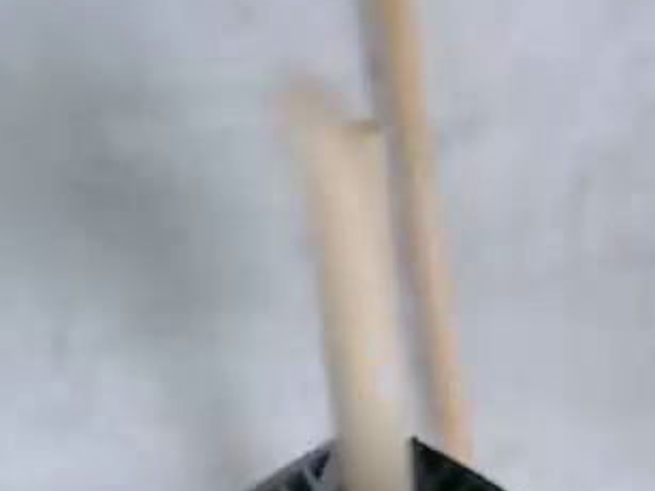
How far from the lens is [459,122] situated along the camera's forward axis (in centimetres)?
16.3

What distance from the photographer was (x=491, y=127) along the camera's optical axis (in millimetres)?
163

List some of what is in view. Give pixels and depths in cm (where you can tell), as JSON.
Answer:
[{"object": "wooden chopstick", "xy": [353, 297]}, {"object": "table", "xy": [1, 212], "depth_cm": 17.7}]

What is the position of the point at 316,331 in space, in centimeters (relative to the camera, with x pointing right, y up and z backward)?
(-0.2, -1.6, -17.5)

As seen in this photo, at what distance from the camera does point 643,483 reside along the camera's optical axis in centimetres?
17.5

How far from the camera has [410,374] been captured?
0.575 feet

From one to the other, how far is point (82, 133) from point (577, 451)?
10.5 centimetres

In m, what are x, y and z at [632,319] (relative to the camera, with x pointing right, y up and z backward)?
(0.055, -0.013, -0.168)

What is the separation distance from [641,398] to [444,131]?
6.1 centimetres

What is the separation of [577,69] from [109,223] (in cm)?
8.5

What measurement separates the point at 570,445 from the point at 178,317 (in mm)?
76

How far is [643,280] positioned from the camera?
166mm

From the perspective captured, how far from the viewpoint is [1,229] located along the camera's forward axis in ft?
0.58

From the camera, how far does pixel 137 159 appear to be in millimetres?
172

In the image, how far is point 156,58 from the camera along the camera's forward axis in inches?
6.57
